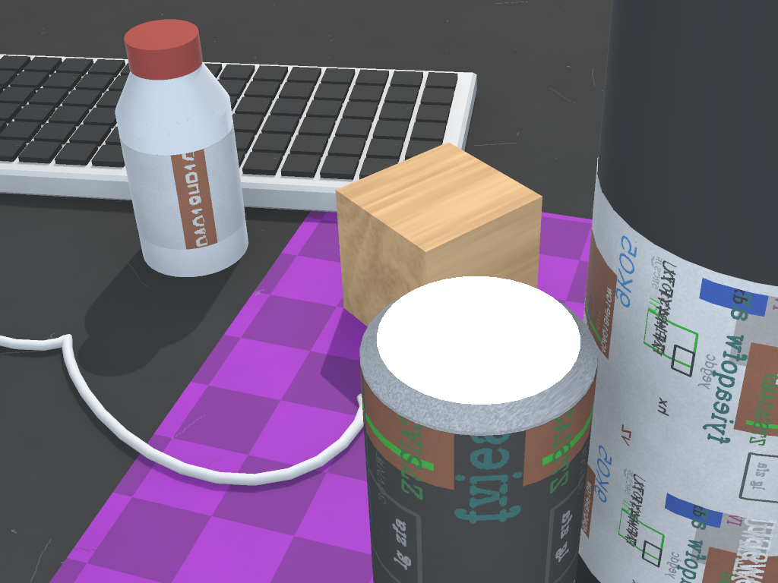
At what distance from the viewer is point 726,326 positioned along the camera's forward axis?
239 mm

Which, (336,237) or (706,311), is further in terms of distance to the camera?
(336,237)

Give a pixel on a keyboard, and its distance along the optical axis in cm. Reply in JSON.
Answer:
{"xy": [274, 123], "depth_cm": 58.0}

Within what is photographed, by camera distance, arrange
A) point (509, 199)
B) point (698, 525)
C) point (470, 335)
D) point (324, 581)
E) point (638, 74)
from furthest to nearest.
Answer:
point (509, 199)
point (324, 581)
point (698, 525)
point (470, 335)
point (638, 74)

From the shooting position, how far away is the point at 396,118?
0.580m

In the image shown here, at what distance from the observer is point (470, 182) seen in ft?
1.470

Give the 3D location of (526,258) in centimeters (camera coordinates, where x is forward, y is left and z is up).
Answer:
(45.1, -5.5, 1.3)

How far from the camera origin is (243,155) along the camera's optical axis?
1.825 ft

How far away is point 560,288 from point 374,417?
0.827 ft

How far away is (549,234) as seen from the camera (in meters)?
0.521

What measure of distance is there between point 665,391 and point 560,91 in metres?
0.402

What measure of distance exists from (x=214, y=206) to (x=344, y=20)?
276mm

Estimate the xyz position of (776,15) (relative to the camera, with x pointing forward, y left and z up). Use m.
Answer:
(0.198, -0.068, 0.048)

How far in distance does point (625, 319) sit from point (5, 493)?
0.246 metres

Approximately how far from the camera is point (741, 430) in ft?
0.828

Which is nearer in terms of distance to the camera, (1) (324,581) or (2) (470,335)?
(2) (470,335)

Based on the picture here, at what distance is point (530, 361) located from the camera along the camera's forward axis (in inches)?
9.62

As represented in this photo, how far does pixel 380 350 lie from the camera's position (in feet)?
0.817
